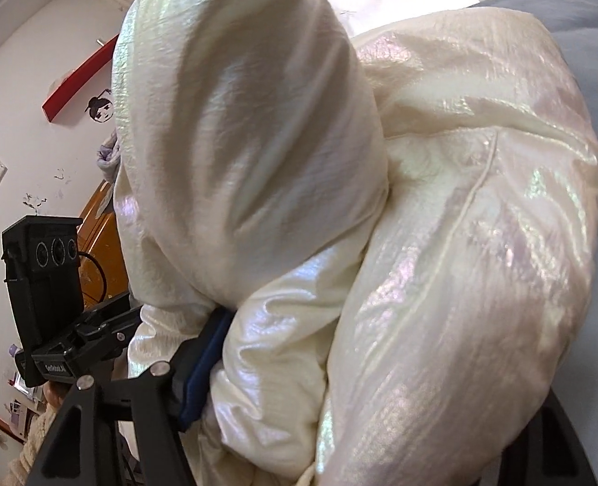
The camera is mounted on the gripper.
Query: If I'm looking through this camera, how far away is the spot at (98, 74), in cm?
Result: About 110.7 cm
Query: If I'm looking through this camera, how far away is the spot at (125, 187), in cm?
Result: About 9.5 cm
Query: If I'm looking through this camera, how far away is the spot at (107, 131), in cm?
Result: About 120.1 cm
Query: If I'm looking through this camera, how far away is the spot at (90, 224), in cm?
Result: About 104.4 cm
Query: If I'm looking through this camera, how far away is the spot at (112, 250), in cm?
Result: About 107.1 cm
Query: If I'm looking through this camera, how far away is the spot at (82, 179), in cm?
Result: About 112.3 cm
